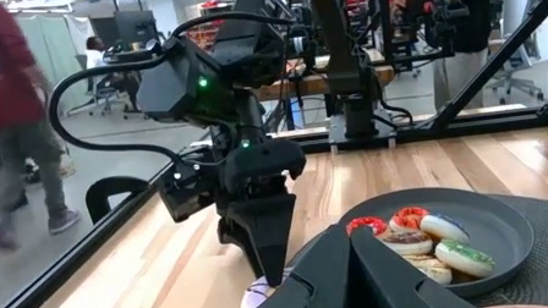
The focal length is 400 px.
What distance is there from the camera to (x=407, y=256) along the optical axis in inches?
13.58

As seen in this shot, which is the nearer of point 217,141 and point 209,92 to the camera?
point 209,92

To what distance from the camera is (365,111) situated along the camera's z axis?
2.380 feet

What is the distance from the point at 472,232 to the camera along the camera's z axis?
403 mm

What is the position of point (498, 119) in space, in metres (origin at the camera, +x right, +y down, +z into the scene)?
(0.414, -0.065, 0.695)

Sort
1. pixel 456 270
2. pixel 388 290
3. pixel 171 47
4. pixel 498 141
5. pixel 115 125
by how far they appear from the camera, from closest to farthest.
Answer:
pixel 388 290, pixel 456 270, pixel 171 47, pixel 498 141, pixel 115 125

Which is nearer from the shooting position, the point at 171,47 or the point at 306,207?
the point at 171,47

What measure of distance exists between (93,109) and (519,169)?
16.111 feet

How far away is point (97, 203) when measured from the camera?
675mm

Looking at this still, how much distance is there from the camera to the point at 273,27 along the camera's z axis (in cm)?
42.7

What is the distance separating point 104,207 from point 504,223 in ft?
1.95

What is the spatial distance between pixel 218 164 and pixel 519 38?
0.57m

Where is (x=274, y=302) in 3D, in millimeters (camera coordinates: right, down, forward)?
(0, 24, 63)

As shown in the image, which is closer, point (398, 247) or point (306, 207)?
point (398, 247)

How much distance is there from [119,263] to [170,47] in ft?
0.91

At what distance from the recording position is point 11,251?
267.0 centimetres

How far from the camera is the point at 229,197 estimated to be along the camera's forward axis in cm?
37.1

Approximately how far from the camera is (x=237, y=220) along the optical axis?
1.159 ft

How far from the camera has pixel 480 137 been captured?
2.221ft

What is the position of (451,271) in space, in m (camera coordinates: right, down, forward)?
(0.158, 0.105, 0.332)

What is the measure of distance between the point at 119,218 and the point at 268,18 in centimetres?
37.6

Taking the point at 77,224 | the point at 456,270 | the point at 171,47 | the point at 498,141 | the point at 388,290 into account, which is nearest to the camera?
the point at 388,290

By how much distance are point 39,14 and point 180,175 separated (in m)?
4.82
